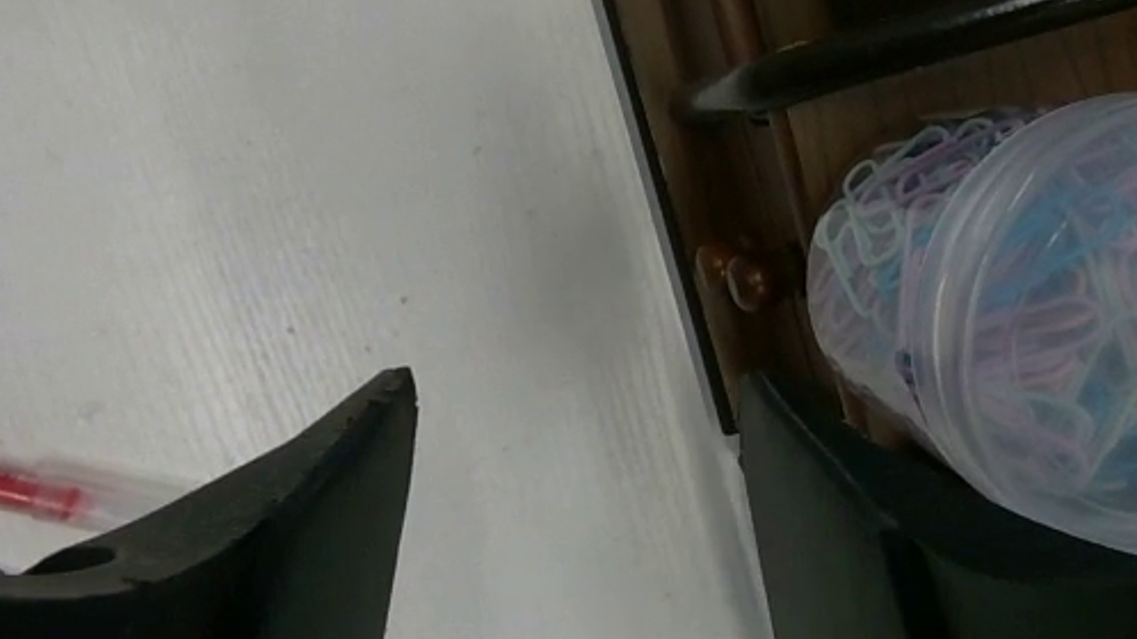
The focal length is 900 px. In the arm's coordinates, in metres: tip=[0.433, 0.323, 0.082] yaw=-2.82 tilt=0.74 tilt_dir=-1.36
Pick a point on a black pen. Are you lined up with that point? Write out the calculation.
Black pen: at (918, 30)
Spot straight below the gripper: (543, 304)
Error right in the picture ≈ 0.053 m
Error up in the picture ≈ 0.057 m
Picture right, in the arm's axes = (cos(yaw), sin(yaw)) = (cos(-2.82), sin(-2.82)) = (-0.949, -0.316)
Picture up, in the arm's axes = (-sin(yaw), cos(yaw)) = (0.316, -0.949)
Move = error right × picture right + error up × picture up = 0.053 × (-0.949, -0.316) + 0.057 × (0.316, -0.949) = (-0.032, -0.071) m
Target = tip + move = (0.433, 0.323) + (-0.032, -0.071) = (0.401, 0.252) m
Distance to move = √((-0.032)² + (-0.071)²) = 0.078 m
Lined up (within 0.02 m)? 0.078 ≥ 0.02, so no
